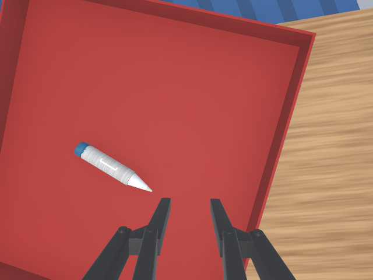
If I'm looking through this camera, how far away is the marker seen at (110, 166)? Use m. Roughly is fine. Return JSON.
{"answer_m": 0.20}
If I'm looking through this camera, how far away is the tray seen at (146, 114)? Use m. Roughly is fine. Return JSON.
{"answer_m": 0.21}
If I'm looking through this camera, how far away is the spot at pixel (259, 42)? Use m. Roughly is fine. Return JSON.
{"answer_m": 0.20}
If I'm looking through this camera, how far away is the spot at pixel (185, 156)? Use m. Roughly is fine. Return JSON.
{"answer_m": 0.21}
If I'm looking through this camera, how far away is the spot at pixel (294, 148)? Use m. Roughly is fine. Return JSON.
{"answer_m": 0.20}
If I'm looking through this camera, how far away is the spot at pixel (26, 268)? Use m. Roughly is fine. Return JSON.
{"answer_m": 0.24}
